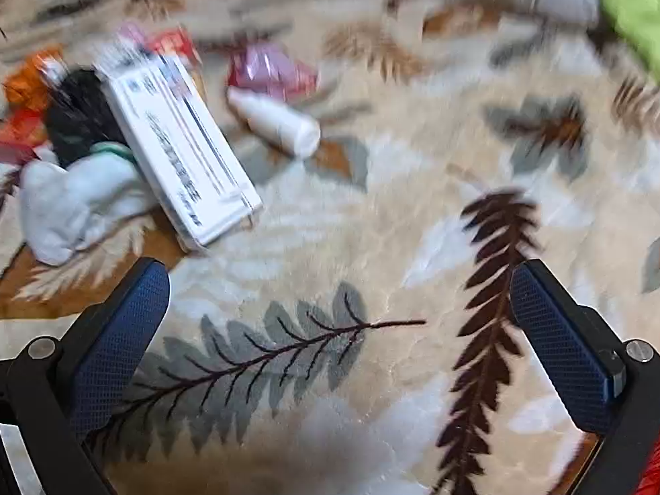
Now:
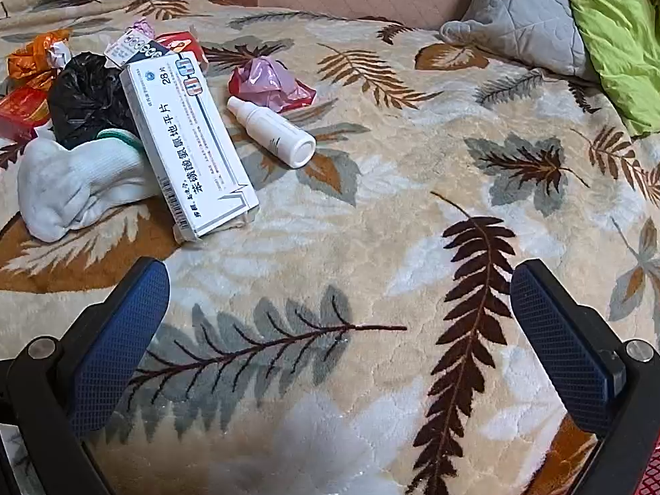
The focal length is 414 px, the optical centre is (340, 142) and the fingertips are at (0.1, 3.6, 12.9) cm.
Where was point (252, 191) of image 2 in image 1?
[253, 190]
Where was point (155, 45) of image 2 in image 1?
[144, 51]
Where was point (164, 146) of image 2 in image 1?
[155, 156]
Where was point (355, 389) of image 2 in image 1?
[373, 391]
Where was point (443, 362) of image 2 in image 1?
[466, 355]
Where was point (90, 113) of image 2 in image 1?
[85, 129]
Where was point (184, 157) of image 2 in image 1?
[178, 165]
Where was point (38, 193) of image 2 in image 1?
[39, 218]
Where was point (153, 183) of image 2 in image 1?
[151, 194]
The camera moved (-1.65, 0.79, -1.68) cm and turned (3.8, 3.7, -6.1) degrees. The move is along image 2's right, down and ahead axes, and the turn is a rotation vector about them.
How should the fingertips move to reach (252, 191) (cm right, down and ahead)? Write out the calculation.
Match in image 1: (253, 190)
Lens distortion: small
Without the rotation = (253, 190) rotated by (-3.8, -3.7, 6.1) degrees = (217, 208)
Shift in x = 217 - 252 = -35 px
Pixels from centre = 217 - 340 = -123 px
Depth = (focal length * move right - pixels from centre * move ahead) / shift = (414 * (-1.65) - (-123) * (-1.68)) / (-35) = (-683.1 - 206.64) / (-35) = -889.74 / (-35) = 25.4 cm
Right of the camera = (x - centre x) * depth / focal length = (252 - 340) * 25.4 / 414 = -5.4 cm
Down from the camera = (y - centre y) * depth / focal length = (191 - 142) * 25.4 / 414 = 3.0 cm
Offset = (right, down, depth) - fingertips = (-5.4, 3.0, 25.4) - (0.1, 3.6, 12.9) = (-5.5, -0.6, 12.5) cm
Between the fingers? no
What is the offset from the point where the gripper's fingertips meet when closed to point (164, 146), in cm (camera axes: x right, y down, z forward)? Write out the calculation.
Match in image 1: (155, 156)
Lens distortion: large, but it has little effect on this depth
Without the rotation = (155, 156) rotated by (-3.8, -3.7, 6.1) degrees = (119, 163)
Shift in x = 119 - 164 = -45 px
Pixels from centre = 119 - 340 = -221 px
Depth = (focal length * move right - pixels from centre * move ahead) / shift = (414 * (-1.65) - (-221) * (-1.68)) / (-45) = (-683.1 - 371.28) / (-45) = -1054.38 / (-45) = 23.4 cm
Right of the camera: about -10.6 cm
Down from the camera: about 0.2 cm
Offset = (right, down, depth) - fingertips = (-10.6, 0.2, 23.4) - (0.1, 3.6, 12.9) = (-10.7, -3.4, 10.5) cm
Between the fingers? no
